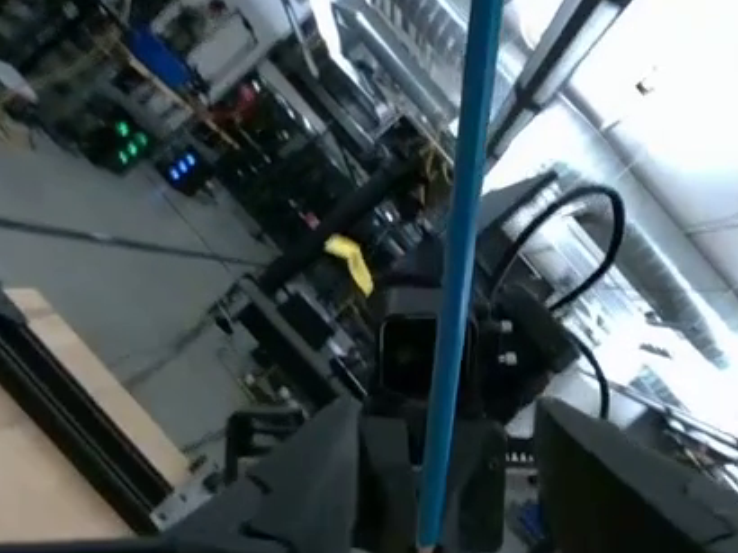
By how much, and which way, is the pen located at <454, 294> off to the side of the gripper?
right 0.006 m

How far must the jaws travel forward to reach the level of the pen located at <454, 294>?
approx. 0.056 m

